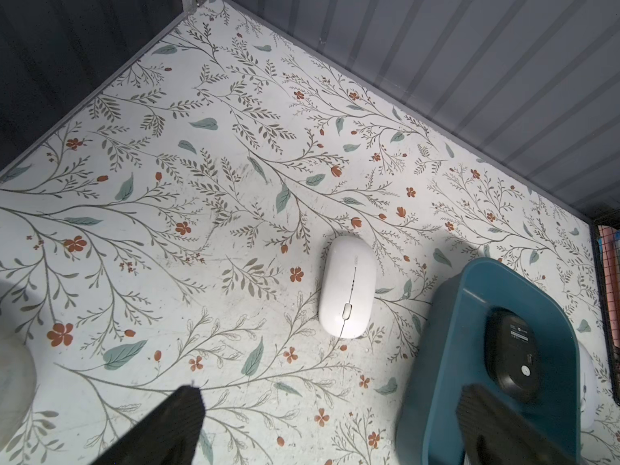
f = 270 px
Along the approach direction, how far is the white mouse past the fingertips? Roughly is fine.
171 mm
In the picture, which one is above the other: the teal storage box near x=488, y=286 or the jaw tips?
The teal storage box near x=488, y=286
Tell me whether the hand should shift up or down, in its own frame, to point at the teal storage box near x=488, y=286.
Down
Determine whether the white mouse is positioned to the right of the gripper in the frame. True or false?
True
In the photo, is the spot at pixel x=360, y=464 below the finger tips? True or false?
True
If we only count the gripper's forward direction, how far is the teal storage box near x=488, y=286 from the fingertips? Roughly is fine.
227 mm
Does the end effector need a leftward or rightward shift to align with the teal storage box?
Right
